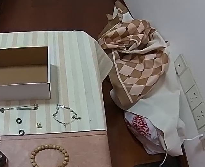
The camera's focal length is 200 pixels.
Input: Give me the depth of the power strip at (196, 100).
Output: 798 mm.
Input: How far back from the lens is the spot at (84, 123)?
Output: 463 mm.
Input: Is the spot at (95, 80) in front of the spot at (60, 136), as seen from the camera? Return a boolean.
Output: False
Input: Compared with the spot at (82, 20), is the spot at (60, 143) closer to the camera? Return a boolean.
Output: True
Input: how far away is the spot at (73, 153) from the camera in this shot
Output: 414 mm.
